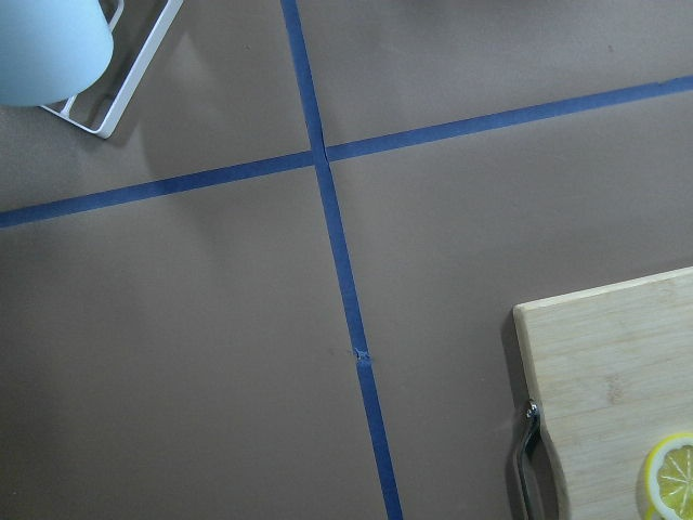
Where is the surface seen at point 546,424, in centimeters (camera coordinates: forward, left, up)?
(32.1, -12.7, -10.3)

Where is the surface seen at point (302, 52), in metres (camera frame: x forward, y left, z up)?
(0.331, 0.029, 0.138)

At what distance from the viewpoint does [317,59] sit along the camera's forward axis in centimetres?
33.1

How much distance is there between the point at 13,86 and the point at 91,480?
24.5cm

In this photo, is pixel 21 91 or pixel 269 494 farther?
pixel 269 494

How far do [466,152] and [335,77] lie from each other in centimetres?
10.0

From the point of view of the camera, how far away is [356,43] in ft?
1.09

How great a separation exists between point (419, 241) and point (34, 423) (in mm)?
276

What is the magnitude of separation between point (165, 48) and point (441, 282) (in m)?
0.24

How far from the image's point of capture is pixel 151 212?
32.7cm

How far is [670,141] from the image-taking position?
0.34 meters

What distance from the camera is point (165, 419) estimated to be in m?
0.33

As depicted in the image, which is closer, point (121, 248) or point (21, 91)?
point (21, 91)

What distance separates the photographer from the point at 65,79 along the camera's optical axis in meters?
0.22

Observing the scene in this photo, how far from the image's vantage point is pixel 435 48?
0.33 m

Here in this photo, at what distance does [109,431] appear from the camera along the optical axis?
325 mm

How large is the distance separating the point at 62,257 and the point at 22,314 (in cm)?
4.5

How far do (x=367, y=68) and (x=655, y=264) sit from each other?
0.764ft

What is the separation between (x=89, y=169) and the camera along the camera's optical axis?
326mm

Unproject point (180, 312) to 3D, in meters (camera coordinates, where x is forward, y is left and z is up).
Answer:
(0.327, 0.108, -0.032)
